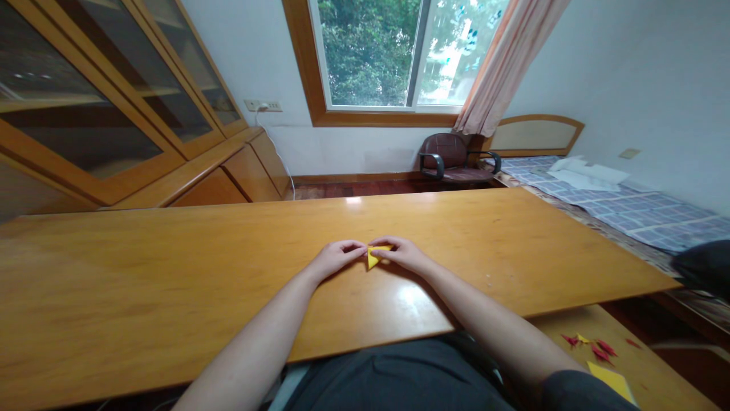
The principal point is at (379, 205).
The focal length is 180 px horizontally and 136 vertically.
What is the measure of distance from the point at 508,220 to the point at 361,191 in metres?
1.471

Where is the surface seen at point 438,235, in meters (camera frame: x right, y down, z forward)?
(0.167, 0.115, 0.507)

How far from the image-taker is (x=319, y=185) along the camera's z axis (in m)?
1.944

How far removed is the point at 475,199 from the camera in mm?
655

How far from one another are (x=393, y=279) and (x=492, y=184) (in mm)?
1566

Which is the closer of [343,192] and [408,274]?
[408,274]

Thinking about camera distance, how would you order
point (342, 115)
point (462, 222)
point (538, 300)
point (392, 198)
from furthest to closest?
point (342, 115)
point (392, 198)
point (462, 222)
point (538, 300)

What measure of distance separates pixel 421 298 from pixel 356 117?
5.539 ft

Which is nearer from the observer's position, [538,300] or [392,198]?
[538,300]

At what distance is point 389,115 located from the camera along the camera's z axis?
1.513m

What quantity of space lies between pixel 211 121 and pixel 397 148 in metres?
1.387

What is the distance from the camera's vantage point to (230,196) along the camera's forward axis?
3.017 feet

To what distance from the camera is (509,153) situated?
69.83 inches

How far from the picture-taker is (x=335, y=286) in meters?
0.373

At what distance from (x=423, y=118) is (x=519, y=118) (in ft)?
2.731

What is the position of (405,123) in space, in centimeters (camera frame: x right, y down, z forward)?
(23.5, -96.7, 159.5)

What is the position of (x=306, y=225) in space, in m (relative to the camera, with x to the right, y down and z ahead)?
(-0.213, 0.080, 0.519)

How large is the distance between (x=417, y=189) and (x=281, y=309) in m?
1.789

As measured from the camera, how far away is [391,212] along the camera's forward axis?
1.920ft

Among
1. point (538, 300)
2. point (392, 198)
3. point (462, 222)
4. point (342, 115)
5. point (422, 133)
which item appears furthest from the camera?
point (422, 133)

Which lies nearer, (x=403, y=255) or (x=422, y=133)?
(x=403, y=255)

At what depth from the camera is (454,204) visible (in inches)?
24.57

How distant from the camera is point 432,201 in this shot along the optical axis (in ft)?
2.088
